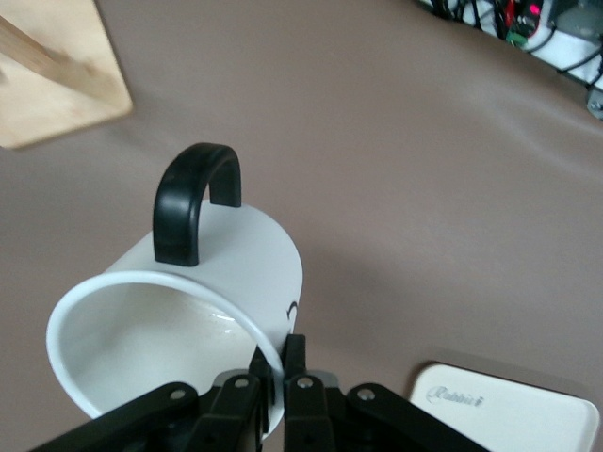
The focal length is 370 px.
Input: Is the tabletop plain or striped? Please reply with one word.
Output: Plain
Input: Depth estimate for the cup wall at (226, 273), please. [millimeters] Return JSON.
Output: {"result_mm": 138}
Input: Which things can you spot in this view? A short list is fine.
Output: Mug, gripper, wooden piece, white rounded box, wired electronics, tabletop
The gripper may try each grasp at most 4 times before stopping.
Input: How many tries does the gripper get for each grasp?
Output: At most 4 tries
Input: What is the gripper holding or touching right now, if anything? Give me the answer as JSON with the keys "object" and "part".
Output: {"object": "white mug", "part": "rim"}
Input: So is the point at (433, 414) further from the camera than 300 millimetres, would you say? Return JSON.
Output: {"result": true}
